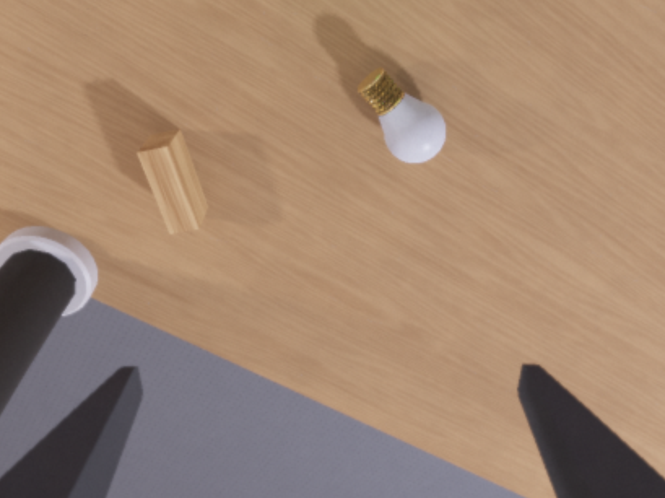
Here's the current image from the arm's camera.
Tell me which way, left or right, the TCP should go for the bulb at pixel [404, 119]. Right.
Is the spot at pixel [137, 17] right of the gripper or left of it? Left.
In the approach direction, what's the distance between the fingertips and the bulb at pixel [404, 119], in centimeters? 32.2 centimeters.
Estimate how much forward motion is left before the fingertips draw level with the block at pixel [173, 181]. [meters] 0.328 meters.
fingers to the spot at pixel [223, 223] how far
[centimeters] 41.0 centimeters.
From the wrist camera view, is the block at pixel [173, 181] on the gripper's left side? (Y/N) Y.
